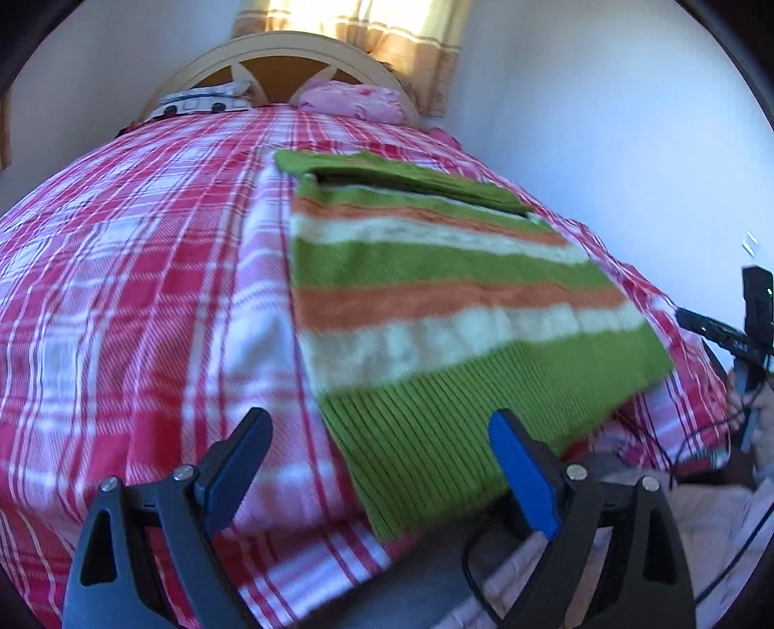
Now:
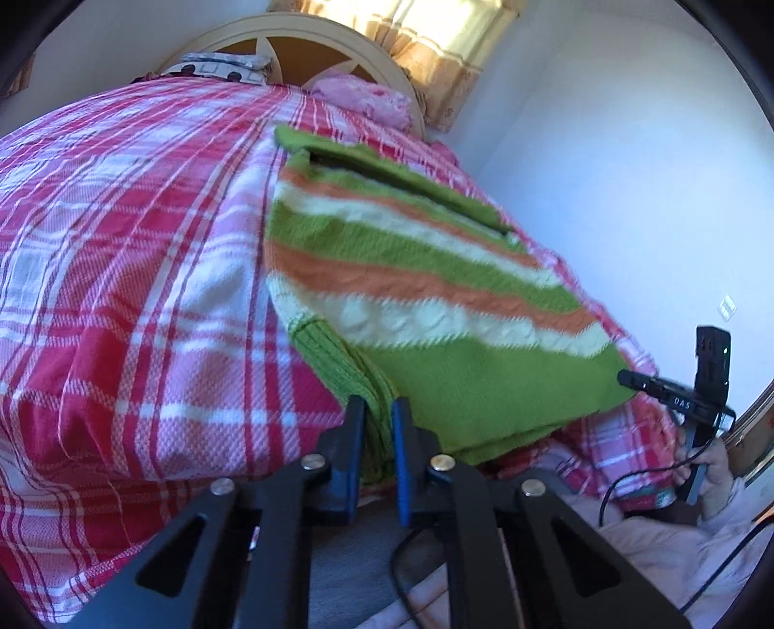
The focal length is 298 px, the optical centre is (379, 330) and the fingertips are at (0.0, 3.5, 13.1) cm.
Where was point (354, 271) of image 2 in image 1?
[388, 296]
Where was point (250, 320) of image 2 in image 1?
[297, 370]
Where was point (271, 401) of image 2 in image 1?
[334, 448]
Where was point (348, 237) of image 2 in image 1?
[374, 260]
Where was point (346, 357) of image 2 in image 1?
[401, 390]
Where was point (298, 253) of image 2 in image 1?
[329, 291]
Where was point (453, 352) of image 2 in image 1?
[502, 359]
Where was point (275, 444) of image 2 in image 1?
[346, 489]
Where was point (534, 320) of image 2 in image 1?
[572, 304]
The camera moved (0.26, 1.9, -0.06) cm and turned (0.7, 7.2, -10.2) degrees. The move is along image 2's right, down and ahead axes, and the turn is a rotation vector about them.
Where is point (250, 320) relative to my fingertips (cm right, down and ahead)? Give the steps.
Same point in image 1: (297, 370)
Lens distortion: small
Without the rotation = (297, 370) rotated by (-0.7, -7.2, 10.2) degrees = (249, 356)
Parallax in y = 356 - 320 = 36 px
Pixels from centre = 356 - 330 = 26 px
Depth = (focal length * move down - pixels from centre * move ahead) / parallax = (298 * 1.9 - 26 * (-0.06)) / 36 = (566.2 - (-1.56)) / 36 = 567.76 / 36 = 15.8 cm
Right of the camera: about -7.3 cm
Down from the camera: about -0.6 cm
Offset = (right, down, depth) - fingertips = (-7.3, -0.6, 15.8) - (0.0, 3.5, 13.1) = (-7.3, -4.1, 2.7) cm
Between the fingers? no
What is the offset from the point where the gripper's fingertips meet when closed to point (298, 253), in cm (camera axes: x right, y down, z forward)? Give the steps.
Same point in image 1: (329, 291)
Lens distortion: too large to triangulate
Depth: about 18.0 cm
Right of the camera: about -5.1 cm
Down from the camera: about -4.9 cm
Offset = (right, down, depth) - fingertips = (-5.1, -4.9, 18.0) - (0.0, 3.5, 13.1) = (-5.1, -8.4, 4.9) cm
Between the fingers? no
